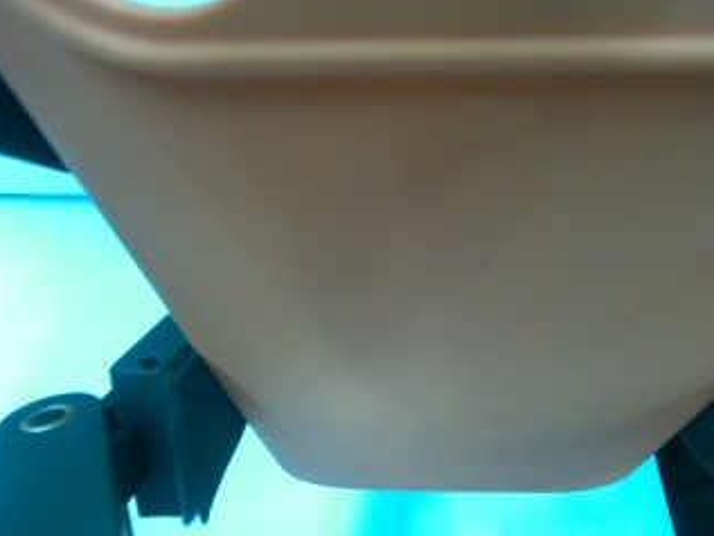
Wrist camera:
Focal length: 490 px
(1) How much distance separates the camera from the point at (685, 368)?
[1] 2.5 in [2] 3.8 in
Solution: 1
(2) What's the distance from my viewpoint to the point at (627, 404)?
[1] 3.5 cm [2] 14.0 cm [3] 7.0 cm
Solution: 3
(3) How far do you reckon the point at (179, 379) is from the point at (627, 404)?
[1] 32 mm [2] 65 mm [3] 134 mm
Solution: 2
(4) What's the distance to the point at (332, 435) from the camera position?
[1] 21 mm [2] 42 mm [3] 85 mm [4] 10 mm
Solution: 3
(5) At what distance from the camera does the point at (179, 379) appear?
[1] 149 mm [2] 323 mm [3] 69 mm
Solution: 3
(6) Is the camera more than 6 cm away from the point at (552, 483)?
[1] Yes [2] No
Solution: 1
